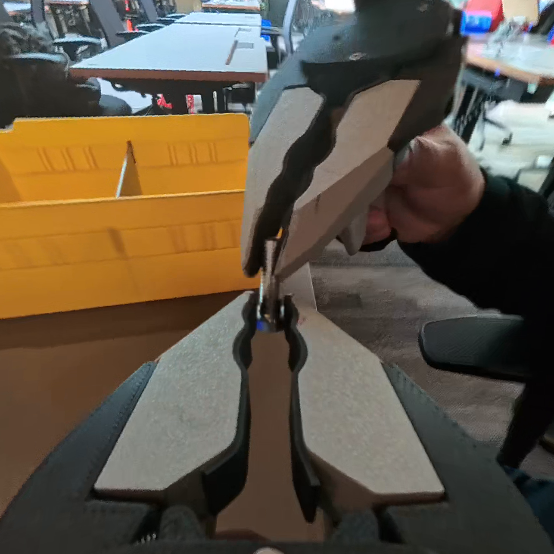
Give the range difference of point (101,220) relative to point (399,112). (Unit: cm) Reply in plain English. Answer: The difference in camera distance, point (101,220) minus point (399,112), is 10 centimeters.
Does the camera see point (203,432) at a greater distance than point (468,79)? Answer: No
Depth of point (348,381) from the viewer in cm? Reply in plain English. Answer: Along the camera's viewing axis, point (348,381) is 9 centimeters out.
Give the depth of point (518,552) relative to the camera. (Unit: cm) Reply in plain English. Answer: In this image, the depth of point (518,552) is roughly 5 centimeters.
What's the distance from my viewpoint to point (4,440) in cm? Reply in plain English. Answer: Point (4,440) has a depth from the camera of 20 centimeters.
